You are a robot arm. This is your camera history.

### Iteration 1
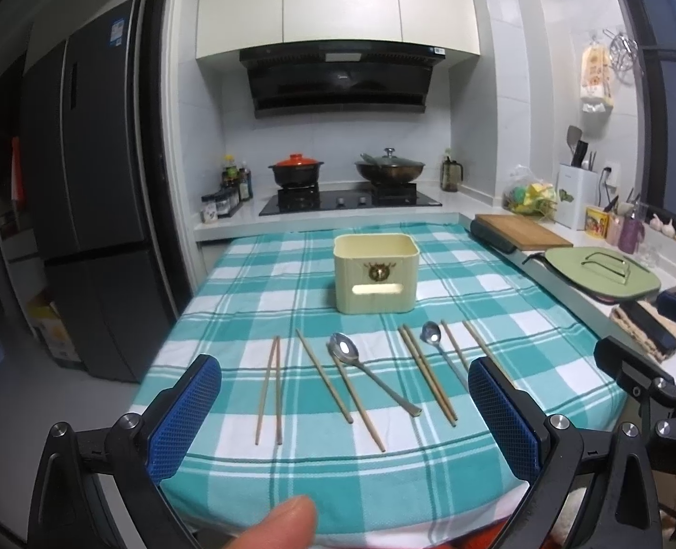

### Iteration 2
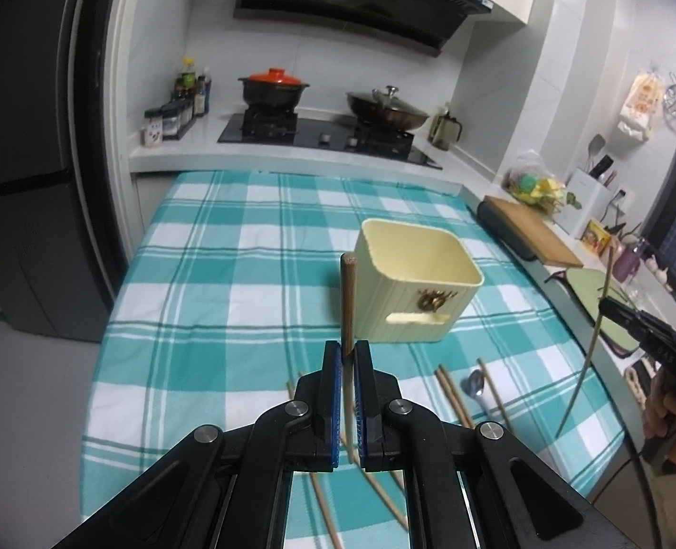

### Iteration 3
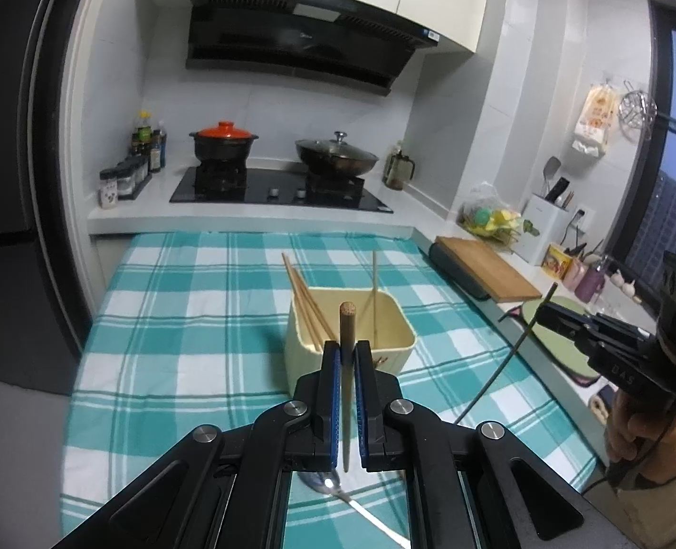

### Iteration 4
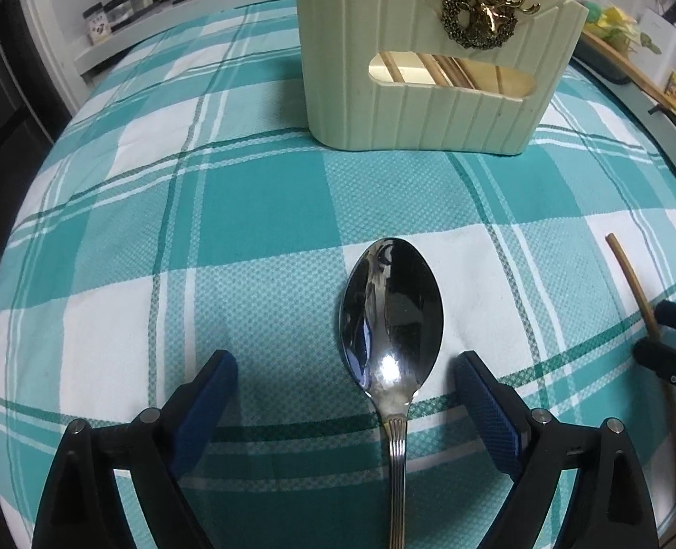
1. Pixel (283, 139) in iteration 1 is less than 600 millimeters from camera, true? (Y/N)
N
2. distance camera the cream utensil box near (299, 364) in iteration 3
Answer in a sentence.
It's 356 millimeters away.
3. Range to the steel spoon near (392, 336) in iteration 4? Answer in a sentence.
It's roughly 107 millimeters from the lens.
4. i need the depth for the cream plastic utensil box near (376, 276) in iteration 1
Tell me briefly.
Around 538 millimeters.
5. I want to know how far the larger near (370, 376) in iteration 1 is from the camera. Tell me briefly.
Estimated at 422 millimeters.
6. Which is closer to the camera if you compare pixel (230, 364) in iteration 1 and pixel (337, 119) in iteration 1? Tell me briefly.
Should be pixel (230, 364) in iteration 1.
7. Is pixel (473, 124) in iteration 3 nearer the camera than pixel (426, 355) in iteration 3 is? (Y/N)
N
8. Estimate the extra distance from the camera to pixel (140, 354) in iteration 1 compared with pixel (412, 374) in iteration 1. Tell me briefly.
Estimated 761 millimeters.
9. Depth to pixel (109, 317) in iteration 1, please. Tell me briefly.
Somewhere near 1084 millimeters.
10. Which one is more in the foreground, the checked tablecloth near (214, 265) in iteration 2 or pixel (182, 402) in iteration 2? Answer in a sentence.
Pixel (182, 402) in iteration 2 is closest.
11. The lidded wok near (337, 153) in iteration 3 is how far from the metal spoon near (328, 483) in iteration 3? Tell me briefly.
Close to 930 millimeters.
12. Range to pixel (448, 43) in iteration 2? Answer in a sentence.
Its depth is about 1000 millimeters.
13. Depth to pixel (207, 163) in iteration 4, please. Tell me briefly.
Roughly 166 millimeters from the viewpoint.
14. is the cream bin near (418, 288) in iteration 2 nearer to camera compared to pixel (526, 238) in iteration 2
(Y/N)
Y
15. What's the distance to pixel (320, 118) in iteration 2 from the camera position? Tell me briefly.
Looks like 1173 millimeters.
